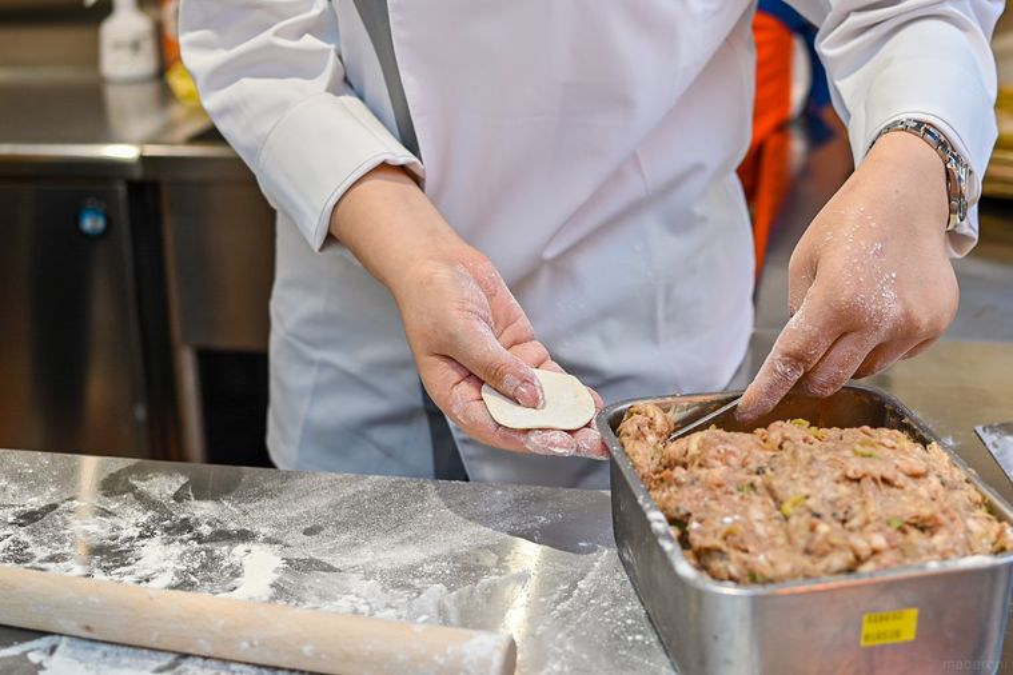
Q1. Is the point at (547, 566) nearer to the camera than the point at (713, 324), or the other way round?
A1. point at (547, 566)

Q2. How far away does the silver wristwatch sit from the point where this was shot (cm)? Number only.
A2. 114.1

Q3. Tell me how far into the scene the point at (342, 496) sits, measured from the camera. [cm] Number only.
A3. 115.0

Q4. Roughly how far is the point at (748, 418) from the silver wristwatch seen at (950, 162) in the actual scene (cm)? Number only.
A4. 21.7

